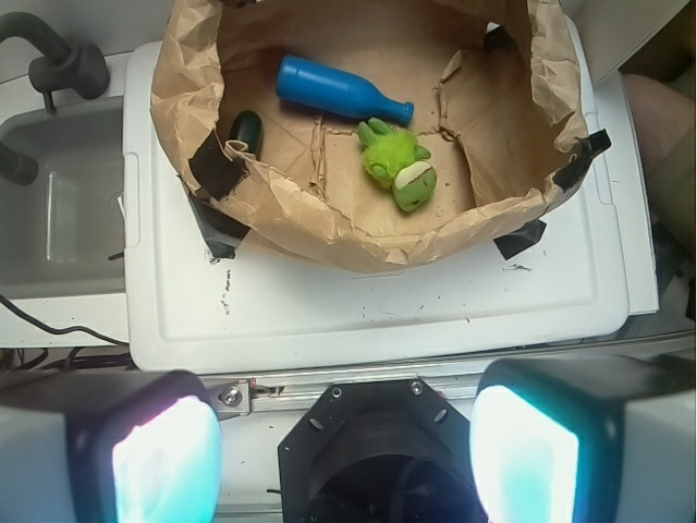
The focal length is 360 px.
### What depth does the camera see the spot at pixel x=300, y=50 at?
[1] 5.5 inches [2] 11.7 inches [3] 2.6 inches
[2]

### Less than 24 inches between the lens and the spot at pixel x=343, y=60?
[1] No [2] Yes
[2]

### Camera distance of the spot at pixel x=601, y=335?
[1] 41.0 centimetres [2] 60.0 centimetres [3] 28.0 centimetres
[3]

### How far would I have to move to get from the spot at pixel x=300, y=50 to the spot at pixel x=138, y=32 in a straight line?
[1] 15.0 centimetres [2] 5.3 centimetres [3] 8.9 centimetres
[1]

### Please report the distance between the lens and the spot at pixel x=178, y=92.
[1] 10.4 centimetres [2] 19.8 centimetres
[2]

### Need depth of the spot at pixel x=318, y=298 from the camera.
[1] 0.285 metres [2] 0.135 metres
[1]

